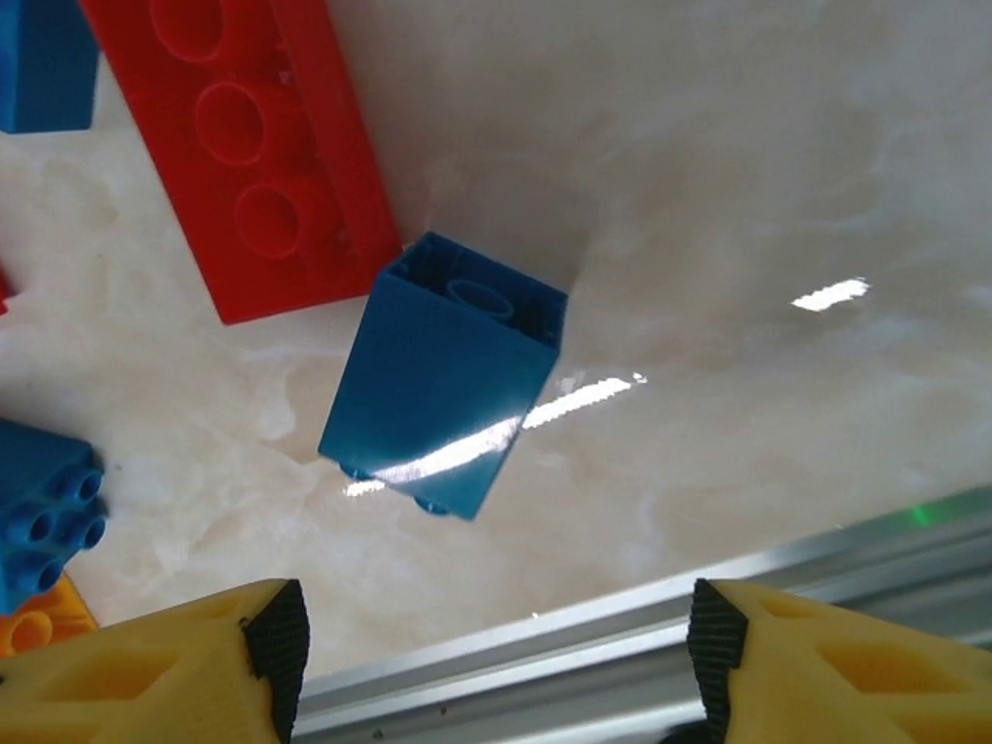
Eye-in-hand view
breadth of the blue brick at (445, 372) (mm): 31
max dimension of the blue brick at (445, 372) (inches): 1.9
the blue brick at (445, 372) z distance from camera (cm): 10.1
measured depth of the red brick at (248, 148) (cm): 10.1
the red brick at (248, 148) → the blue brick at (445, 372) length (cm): 5.0
